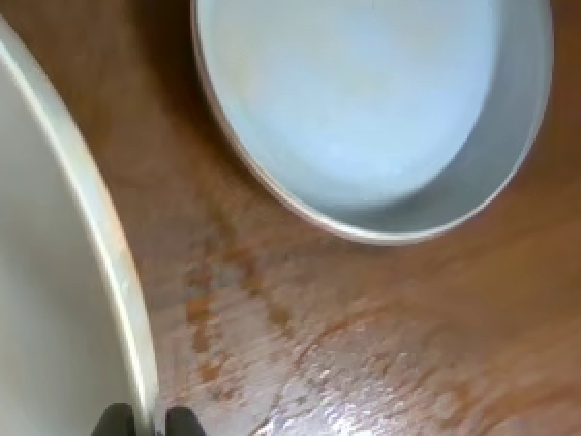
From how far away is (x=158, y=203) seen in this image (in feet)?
0.901

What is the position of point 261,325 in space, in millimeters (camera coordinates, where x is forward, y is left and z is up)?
(297, 14, -46)

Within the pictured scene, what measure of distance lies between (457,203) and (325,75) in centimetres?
8.5

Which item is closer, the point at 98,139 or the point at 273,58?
the point at 98,139

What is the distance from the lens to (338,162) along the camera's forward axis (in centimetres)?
31.7

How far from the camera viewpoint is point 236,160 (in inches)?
11.62

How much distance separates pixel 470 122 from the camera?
1.176 ft

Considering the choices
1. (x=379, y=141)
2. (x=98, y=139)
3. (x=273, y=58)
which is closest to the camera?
(x=98, y=139)

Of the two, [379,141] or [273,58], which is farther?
[379,141]

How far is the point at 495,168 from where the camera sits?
343 millimetres

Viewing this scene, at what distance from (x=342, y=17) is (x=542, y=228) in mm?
158

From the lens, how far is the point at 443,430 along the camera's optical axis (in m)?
0.345

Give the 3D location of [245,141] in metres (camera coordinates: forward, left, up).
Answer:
(0.271, 0.019, 0.031)

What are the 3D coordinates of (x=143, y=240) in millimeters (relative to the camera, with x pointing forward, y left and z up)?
(270, 60, -9)

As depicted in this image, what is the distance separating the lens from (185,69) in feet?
0.934

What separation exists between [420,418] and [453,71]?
170mm

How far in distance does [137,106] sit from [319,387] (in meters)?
0.148

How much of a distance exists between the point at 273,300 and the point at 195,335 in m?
0.040

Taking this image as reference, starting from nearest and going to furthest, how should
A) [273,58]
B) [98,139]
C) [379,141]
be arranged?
[98,139], [273,58], [379,141]

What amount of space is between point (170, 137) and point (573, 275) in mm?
239

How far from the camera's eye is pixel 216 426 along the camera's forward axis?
283 millimetres

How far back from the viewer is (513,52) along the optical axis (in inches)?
14.32
